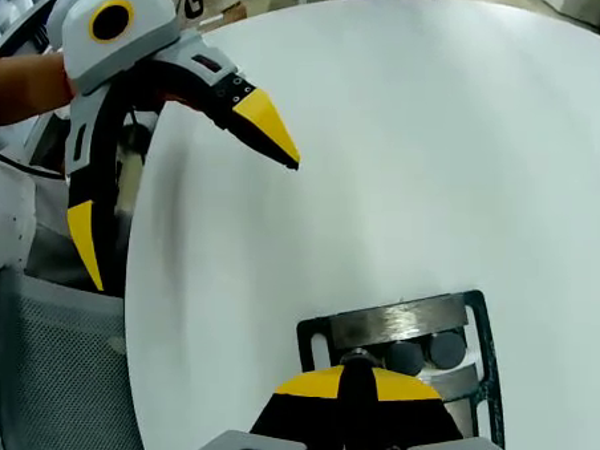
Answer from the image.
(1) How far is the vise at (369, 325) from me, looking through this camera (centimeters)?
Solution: 14.5 centimeters from the camera.
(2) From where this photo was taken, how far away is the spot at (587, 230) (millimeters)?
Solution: Maybe 158 millimeters.
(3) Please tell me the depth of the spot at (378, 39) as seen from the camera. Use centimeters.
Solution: The camera is 30.9 centimeters from the spot at (378, 39).
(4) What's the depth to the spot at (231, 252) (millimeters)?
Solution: It's 231 millimeters away.
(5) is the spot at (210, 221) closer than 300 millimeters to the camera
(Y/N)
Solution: Y.
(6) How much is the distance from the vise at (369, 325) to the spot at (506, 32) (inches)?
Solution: Roughly 19.4 inches.
